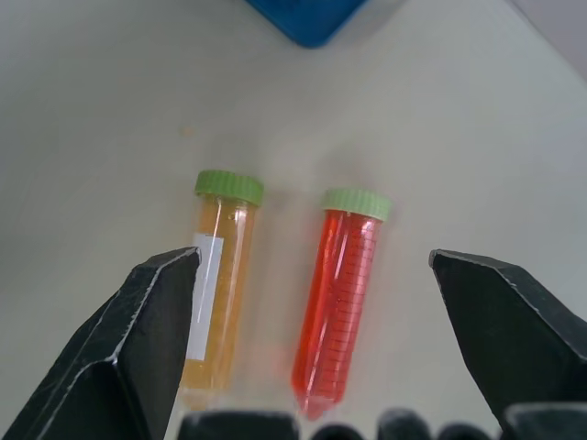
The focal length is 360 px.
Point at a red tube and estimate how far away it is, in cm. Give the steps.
Position in the image: (337, 298)
Edge pixels: (305, 413), (359, 191)
Size in pixels = sqrt((359 - 305)^2 + (413 - 191)^2) = 228 px
Actual size ≈ 11.9 cm
Distance from the camera = focal length * actual size / size in pixels = 360 * 11.9 / 228 = 18.8 cm
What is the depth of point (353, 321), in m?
0.18
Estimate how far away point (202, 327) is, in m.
0.17
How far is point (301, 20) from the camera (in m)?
0.20
